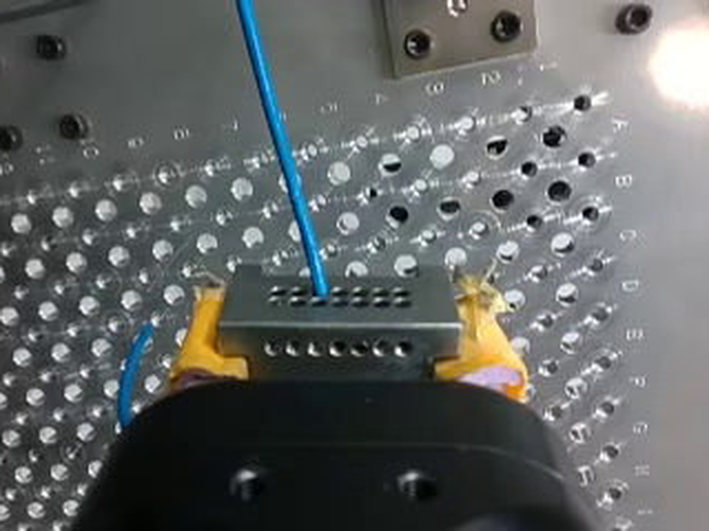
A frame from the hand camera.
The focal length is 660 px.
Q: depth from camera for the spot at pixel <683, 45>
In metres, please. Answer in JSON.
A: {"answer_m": 0.23}
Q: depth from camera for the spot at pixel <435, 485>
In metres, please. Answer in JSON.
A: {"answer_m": 0.07}
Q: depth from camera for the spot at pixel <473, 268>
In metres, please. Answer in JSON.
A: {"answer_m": 0.26}
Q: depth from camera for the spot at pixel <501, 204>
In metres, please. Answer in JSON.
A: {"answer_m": 0.26}
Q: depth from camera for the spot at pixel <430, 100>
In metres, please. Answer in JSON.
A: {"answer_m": 0.25}
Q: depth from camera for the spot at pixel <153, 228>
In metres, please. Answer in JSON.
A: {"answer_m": 0.28}
